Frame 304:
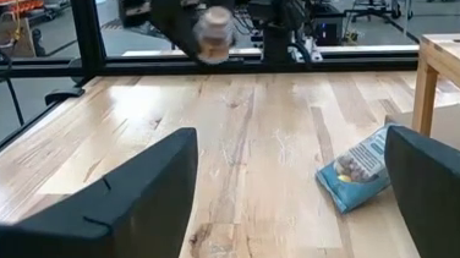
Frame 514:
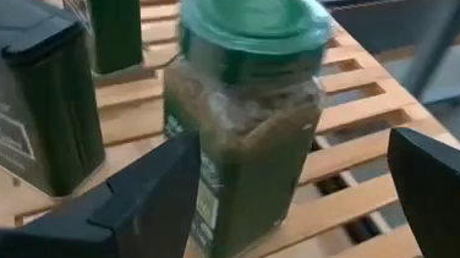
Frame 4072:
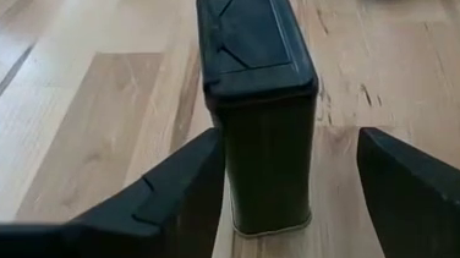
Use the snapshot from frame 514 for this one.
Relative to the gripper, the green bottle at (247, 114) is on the left.
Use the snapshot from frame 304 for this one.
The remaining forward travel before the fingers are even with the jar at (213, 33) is thirty-six centimetres.
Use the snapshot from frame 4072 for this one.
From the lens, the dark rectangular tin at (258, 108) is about ten centimetres away.
